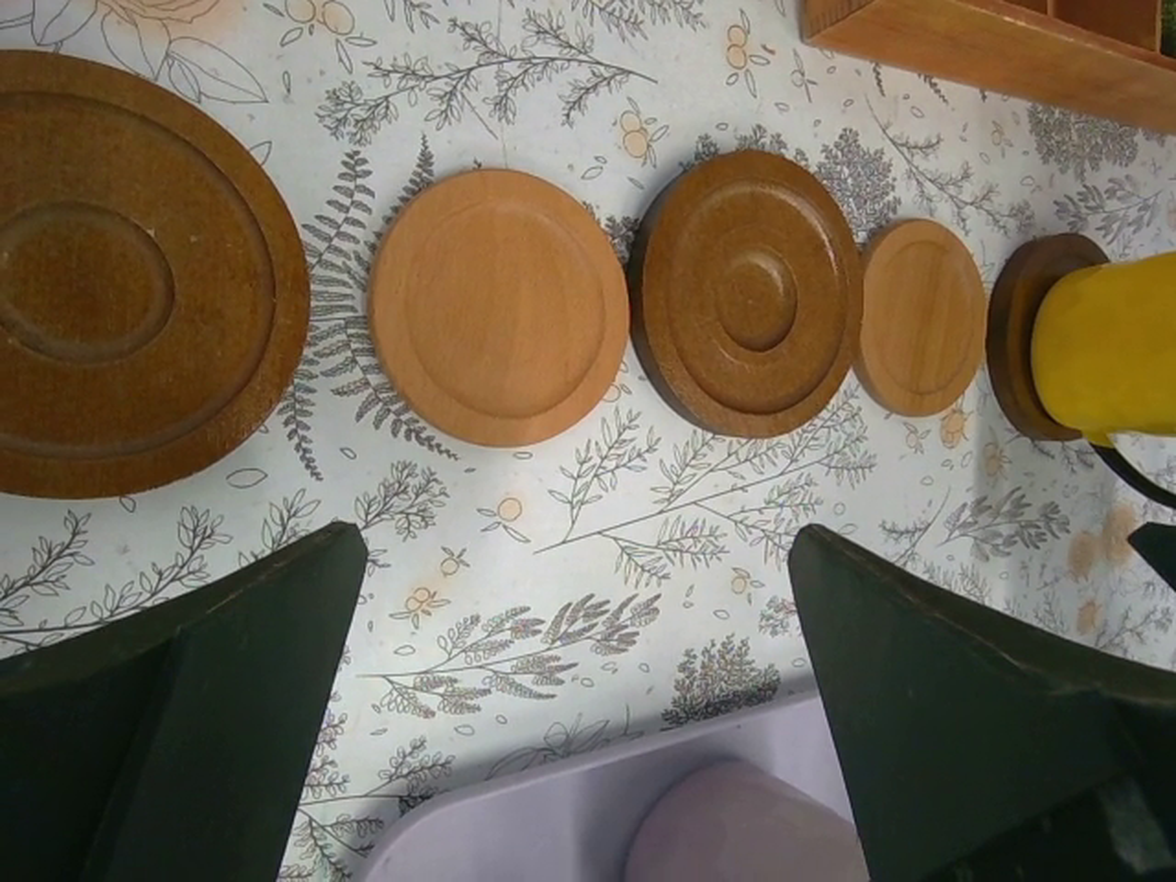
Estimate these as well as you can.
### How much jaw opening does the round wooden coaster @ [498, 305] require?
About 87 mm.

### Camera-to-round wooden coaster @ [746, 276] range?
About 278 mm.

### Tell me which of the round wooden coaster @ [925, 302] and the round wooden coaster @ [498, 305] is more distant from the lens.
The round wooden coaster @ [925, 302].

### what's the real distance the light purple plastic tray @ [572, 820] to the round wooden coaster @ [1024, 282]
About 326 mm.

